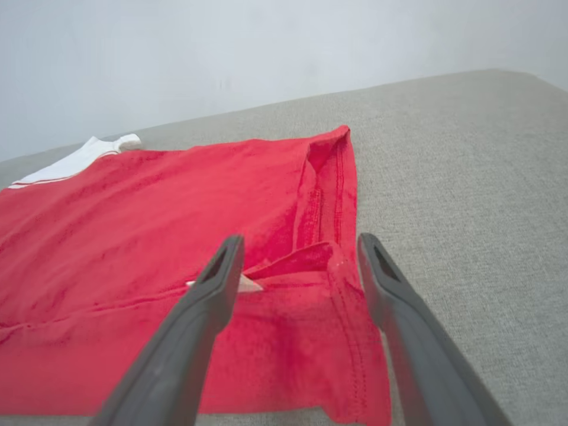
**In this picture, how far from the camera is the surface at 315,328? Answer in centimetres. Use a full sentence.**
The camera sees the surface at 315,328 at a depth of 15.2 centimetres.

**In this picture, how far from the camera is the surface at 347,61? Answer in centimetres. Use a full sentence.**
The camera sees the surface at 347,61 at a depth of 57.1 centimetres.

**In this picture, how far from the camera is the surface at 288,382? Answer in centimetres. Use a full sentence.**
The camera sees the surface at 288,382 at a depth of 14.8 centimetres.

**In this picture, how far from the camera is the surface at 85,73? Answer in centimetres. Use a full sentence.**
The camera sees the surface at 85,73 at a depth of 61.4 centimetres.

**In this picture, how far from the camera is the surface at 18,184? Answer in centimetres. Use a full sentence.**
The camera sees the surface at 18,184 at a depth of 36.9 centimetres.

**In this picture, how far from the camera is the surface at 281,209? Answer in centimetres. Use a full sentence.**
The camera sees the surface at 281,209 at a depth of 21.9 centimetres.

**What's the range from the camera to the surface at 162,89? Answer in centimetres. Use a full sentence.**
In camera coordinates, the surface at 162,89 has a depth of 62.7 centimetres.

